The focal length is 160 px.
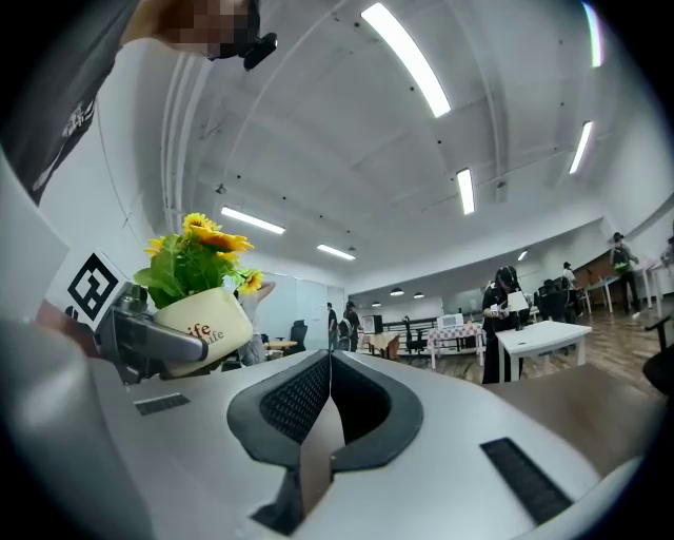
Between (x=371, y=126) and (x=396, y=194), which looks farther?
(x=396, y=194)

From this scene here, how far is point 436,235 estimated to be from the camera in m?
4.02

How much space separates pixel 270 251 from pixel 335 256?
7.976ft

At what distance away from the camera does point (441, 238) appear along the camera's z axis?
3.92m

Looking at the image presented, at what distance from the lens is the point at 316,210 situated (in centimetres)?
384.0

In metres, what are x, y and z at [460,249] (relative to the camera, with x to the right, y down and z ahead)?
(3.291, -0.529, 3.538)

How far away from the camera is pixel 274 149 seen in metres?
2.23

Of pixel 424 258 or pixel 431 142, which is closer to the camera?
pixel 431 142

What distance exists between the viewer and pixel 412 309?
5848mm

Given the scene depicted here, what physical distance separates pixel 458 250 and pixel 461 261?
0.30 metres

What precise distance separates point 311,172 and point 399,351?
5.18 meters

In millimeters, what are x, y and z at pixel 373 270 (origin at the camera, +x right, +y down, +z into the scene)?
(1283, 34, 5302)

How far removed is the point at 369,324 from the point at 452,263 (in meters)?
2.72

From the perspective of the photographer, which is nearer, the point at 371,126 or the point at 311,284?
the point at 371,126

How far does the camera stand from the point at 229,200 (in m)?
2.92

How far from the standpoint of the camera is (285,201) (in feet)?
11.35

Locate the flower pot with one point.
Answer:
(201, 322)

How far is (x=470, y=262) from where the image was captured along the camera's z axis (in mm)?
3320
